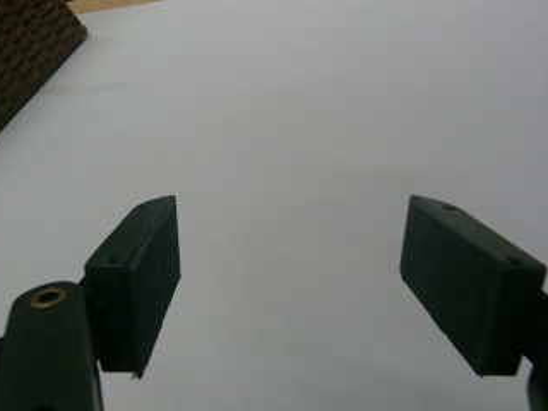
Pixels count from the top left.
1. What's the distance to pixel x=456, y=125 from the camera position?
~22.7 centimetres
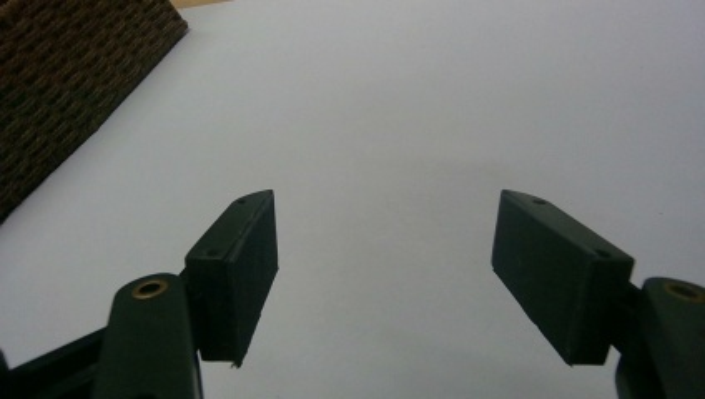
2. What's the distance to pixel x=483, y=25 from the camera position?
~29.0 centimetres
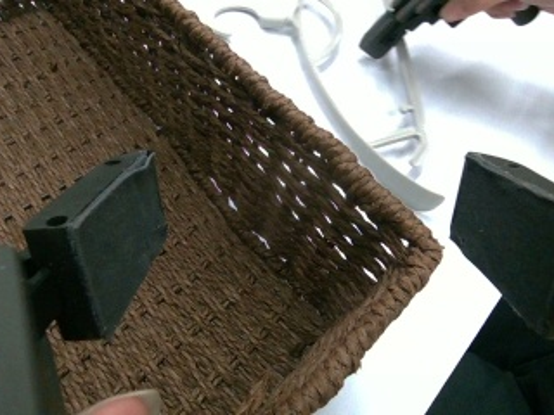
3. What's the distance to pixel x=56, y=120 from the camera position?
~27.4 centimetres
